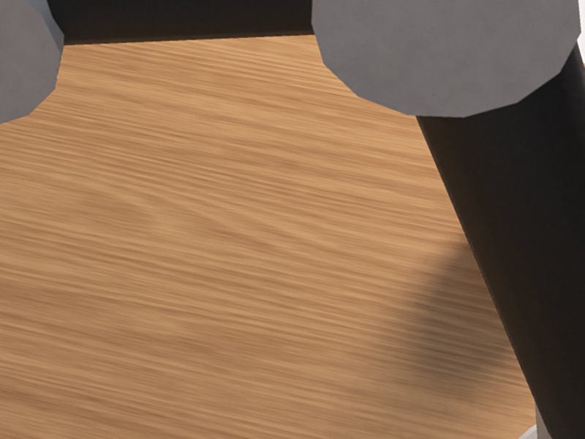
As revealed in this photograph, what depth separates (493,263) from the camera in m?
0.579

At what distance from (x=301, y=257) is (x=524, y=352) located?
0.307 m

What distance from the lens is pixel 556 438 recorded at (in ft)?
2.277

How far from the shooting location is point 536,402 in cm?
68.8

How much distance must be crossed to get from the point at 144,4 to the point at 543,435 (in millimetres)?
347

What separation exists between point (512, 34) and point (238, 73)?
0.585 metres

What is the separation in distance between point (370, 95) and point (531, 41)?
57mm

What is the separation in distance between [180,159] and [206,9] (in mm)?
496

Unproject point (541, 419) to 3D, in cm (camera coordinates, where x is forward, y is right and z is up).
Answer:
(73.1, 12.6, -10.2)

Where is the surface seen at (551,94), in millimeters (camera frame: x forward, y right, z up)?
(502, 90, 43)

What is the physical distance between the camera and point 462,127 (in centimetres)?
50.8

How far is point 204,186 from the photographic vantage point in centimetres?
95.9

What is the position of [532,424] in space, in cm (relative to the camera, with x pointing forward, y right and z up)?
(84.6, 14.1, -12.0)

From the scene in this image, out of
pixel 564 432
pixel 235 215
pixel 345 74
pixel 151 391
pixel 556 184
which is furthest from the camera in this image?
pixel 235 215

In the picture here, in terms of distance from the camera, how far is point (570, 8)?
1.445 ft

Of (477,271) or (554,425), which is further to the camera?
(477,271)

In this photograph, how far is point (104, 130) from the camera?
0.991m

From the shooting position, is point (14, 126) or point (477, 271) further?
point (14, 126)

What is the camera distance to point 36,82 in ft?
1.691

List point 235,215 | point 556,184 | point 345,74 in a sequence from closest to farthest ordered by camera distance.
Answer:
point 345,74 < point 556,184 < point 235,215

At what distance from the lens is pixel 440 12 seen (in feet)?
1.457

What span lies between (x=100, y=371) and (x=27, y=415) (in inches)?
2.00
